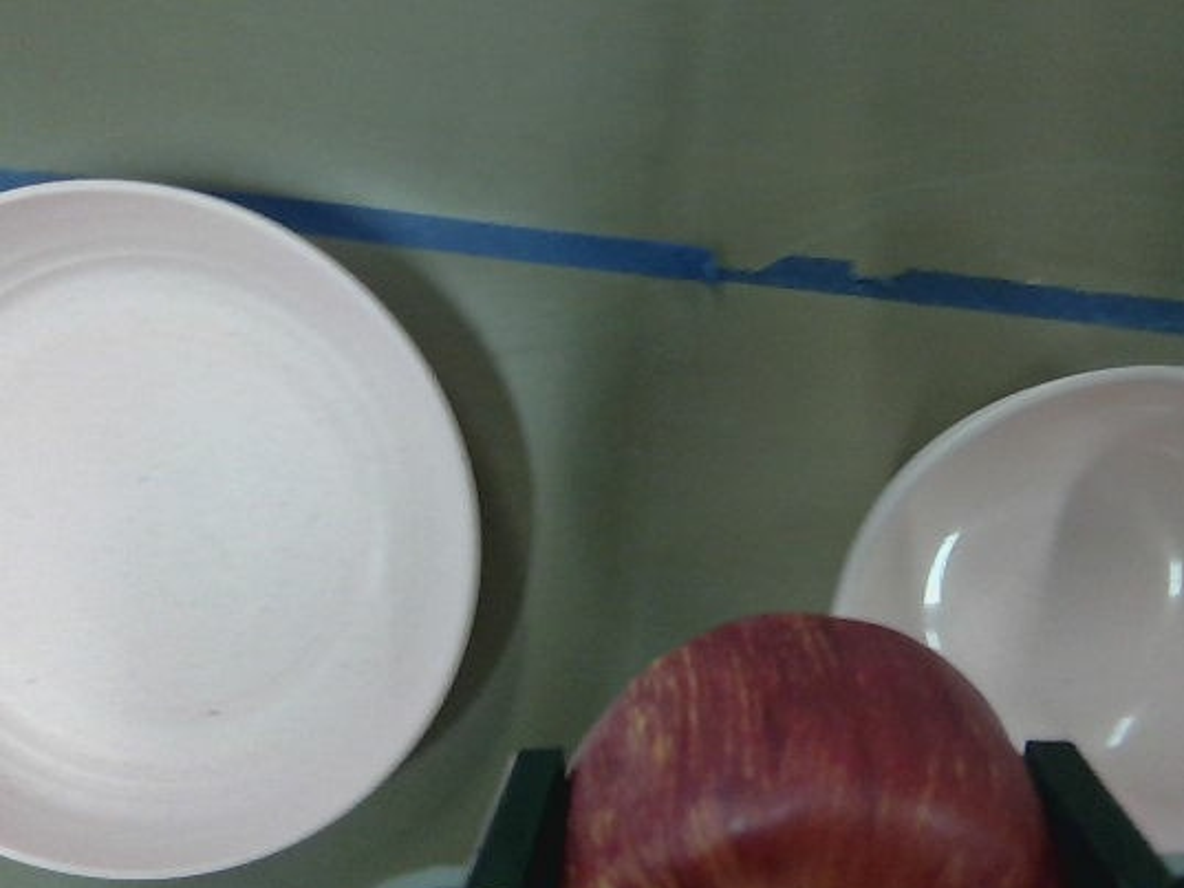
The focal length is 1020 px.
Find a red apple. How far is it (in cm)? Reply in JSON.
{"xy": [801, 783], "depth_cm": 12.1}
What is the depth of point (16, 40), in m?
0.29
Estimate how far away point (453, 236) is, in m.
0.30
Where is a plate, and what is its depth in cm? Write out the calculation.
Location: (243, 521)
Edge pixels: (240, 208), (240, 862)
Size in the image = 862 − 208 = 654 px
Physical size ≈ 18.9 cm
Distance = focal length × physical size ÷ size in the image = 1020 × 18.9 ÷ 654 = 29.5 cm
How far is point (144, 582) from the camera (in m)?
0.31
